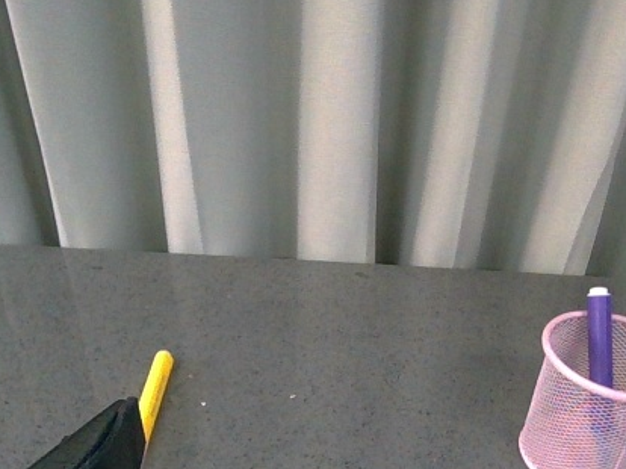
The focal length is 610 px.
Measured from the fingertips, the purple pen at (599, 298) is 343 mm away.
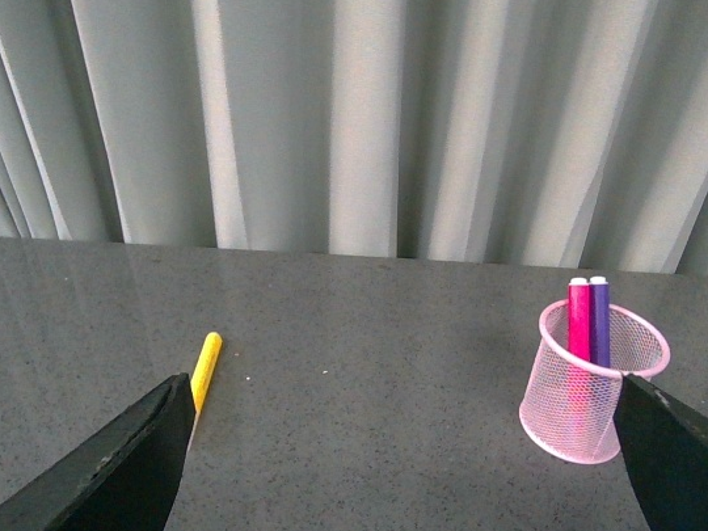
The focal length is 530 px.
Measured from the fingertips, the purple pen at (601, 291) is 329 mm away.
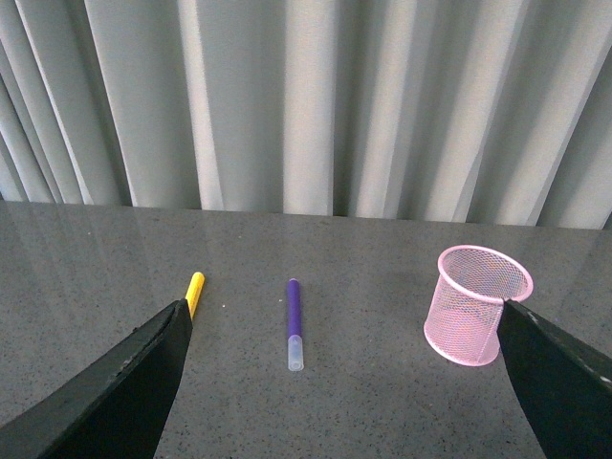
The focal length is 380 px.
Measured from the fingertips, the purple pen at (294, 320) is 341 mm away.
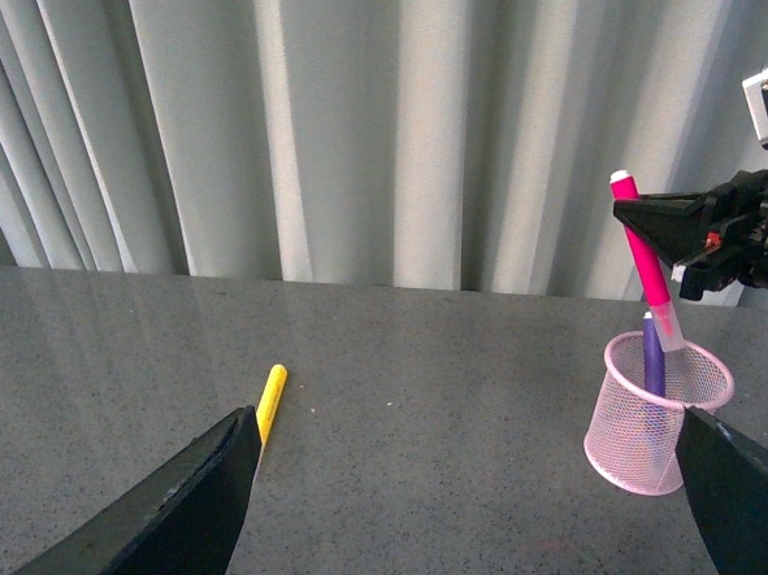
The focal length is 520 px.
Measured from the fingertips, the pink pen at (621, 184) is 265 mm away.
